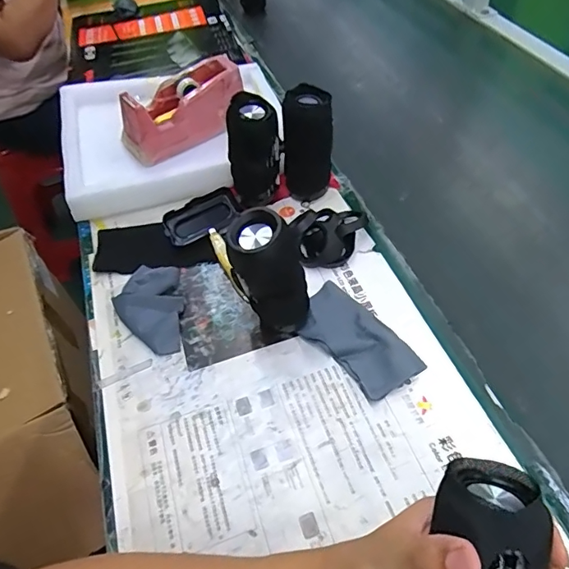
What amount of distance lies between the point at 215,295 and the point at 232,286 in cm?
2.6

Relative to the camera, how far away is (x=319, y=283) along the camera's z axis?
59.6 cm

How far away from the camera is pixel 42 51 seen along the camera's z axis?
119.1 centimetres

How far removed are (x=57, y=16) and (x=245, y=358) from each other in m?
1.146

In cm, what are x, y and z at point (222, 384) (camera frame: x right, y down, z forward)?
(-6.8, 11.0, 51.6)

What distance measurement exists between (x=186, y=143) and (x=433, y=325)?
483mm

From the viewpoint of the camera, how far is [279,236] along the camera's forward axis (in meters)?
0.438

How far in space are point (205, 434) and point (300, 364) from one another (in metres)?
0.125

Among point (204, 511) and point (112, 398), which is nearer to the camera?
point (204, 511)

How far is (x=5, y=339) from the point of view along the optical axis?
0.922 meters

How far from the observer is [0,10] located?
43.08 inches

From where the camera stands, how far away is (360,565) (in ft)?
1.018

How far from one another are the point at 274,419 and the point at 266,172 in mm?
337

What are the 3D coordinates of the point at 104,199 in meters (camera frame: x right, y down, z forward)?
(-0.256, -0.121, 0.675)

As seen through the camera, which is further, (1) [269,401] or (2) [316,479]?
(1) [269,401]

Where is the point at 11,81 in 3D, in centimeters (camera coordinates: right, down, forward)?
(-70.7, -52.6, 123.8)

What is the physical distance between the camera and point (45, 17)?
1.194 m

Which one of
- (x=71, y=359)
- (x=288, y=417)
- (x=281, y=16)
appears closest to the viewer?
(x=288, y=417)

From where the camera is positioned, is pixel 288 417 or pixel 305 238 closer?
pixel 288 417

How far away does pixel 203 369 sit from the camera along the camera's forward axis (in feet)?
1.742

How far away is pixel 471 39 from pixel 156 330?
40.29 inches

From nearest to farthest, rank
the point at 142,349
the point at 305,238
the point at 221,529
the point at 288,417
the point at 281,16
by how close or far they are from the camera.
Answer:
the point at 221,529 < the point at 288,417 < the point at 142,349 < the point at 305,238 < the point at 281,16

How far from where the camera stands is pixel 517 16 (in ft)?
5.355
